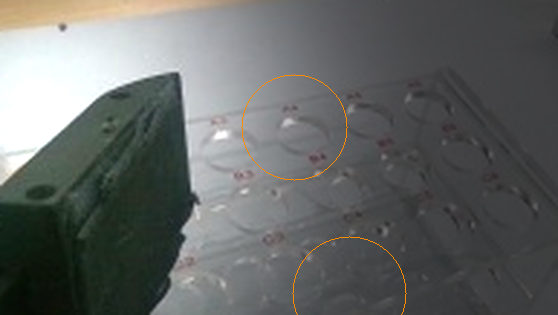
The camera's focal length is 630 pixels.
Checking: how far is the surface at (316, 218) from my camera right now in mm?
about 180 millimetres
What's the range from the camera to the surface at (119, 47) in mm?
about 339 millimetres
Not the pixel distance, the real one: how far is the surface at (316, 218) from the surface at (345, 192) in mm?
about 13 millimetres
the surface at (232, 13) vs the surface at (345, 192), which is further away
the surface at (232, 13)
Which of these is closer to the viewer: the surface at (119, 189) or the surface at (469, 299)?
the surface at (119, 189)
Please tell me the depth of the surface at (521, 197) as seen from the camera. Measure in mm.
about 188 millimetres
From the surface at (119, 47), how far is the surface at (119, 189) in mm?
about 277 millimetres
